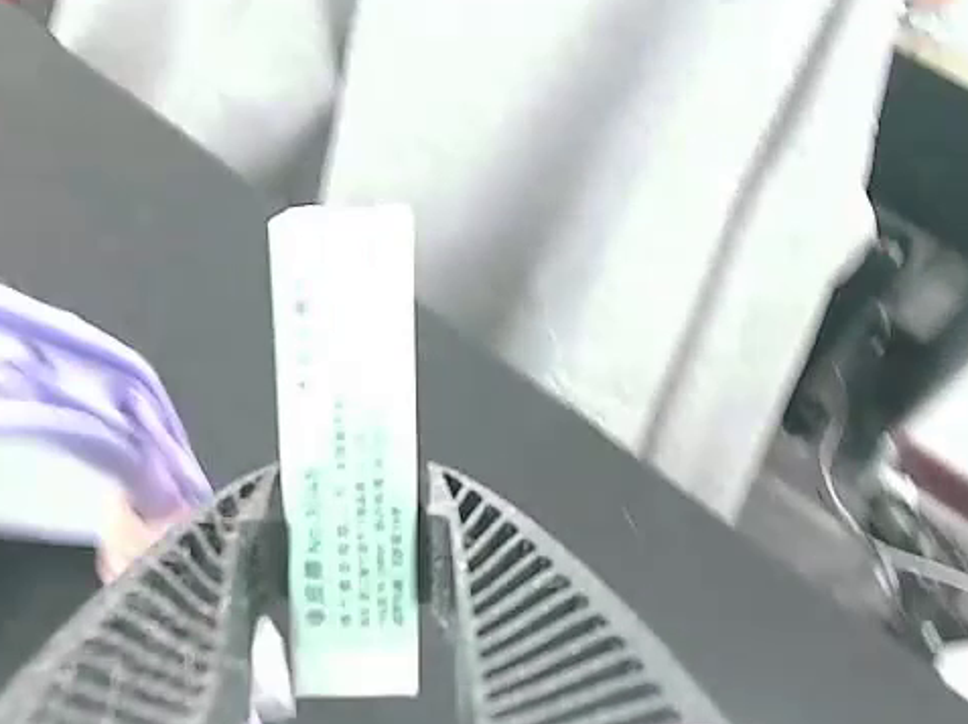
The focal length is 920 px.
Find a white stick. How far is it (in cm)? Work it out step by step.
Pixel: (348, 463)
Endpoints: (340, 209), (352, 695)
Size in the image = √((352 − 340)² + (695 − 209)²) = 486 px
Real size ≈ 6.8 cm
Depth = focal length × real size ÷ size in the image = 920 × 6.8 ÷ 486 = 12.9 cm
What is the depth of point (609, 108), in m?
0.630
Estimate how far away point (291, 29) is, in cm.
72.0
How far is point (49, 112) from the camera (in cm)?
53.6
